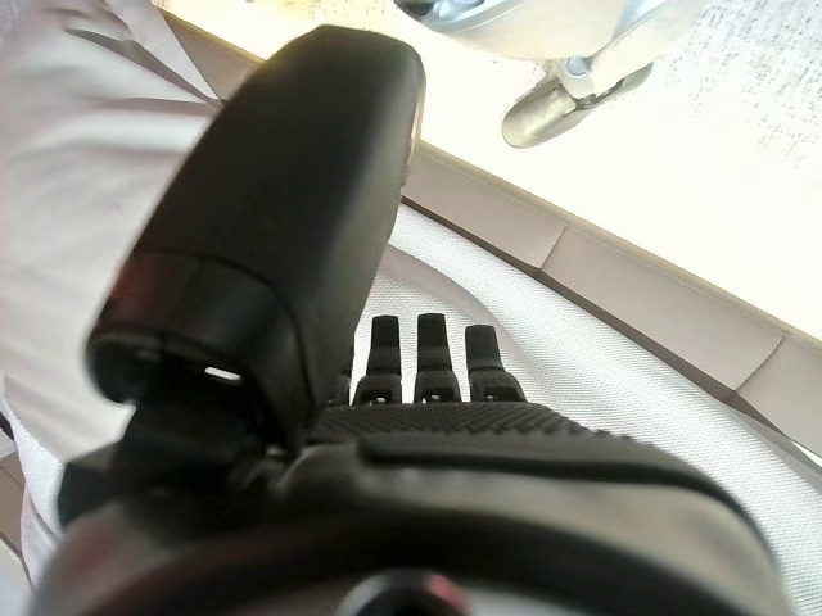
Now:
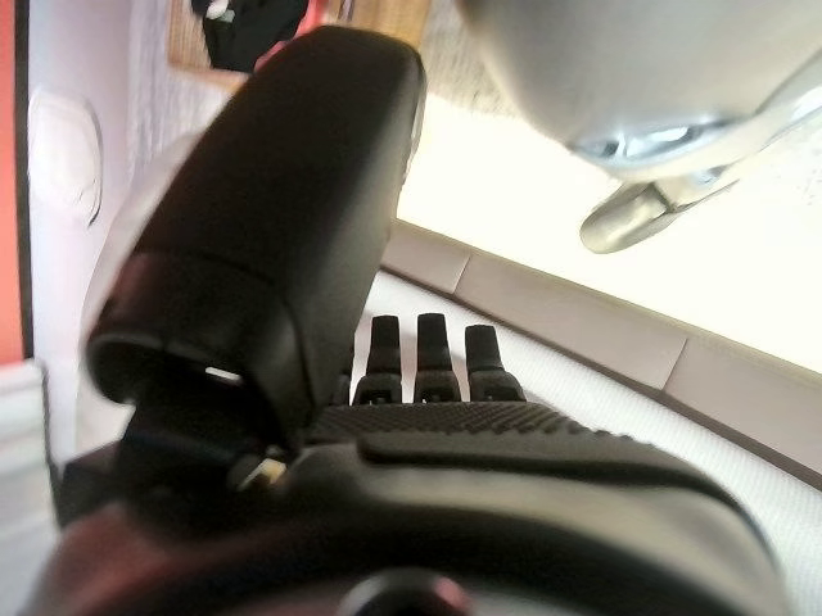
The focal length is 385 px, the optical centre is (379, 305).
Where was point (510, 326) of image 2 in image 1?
[424, 215]
